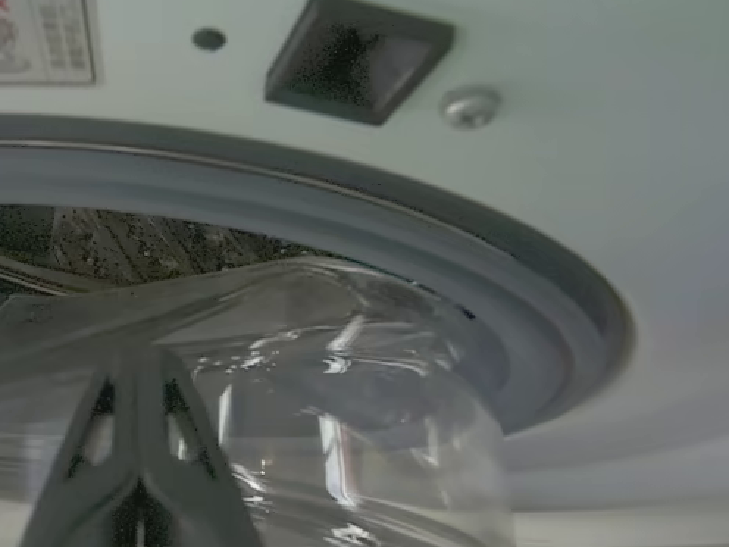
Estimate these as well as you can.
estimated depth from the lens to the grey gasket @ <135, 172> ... 6 inches
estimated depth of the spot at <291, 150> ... 5 inches
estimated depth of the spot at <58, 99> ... 5 inches
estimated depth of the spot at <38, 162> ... 5 inches
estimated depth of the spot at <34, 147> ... 5 inches
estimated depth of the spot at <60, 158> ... 5 inches
